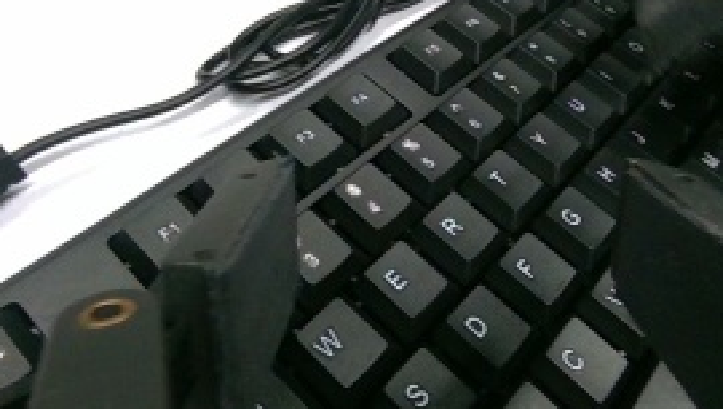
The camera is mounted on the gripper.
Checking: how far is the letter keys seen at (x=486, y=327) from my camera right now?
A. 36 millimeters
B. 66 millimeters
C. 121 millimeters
C
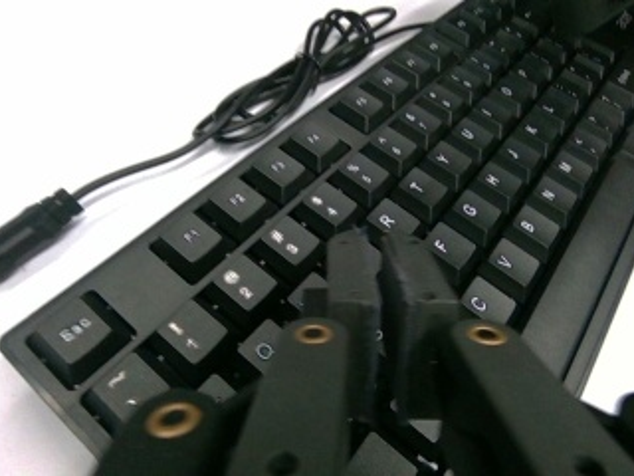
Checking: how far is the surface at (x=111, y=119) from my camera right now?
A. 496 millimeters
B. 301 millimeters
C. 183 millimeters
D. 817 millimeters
C
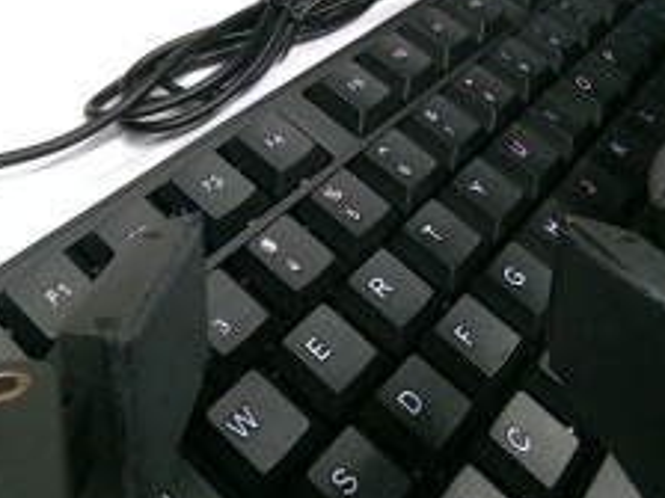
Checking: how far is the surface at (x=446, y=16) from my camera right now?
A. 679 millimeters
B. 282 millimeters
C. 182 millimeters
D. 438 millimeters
C
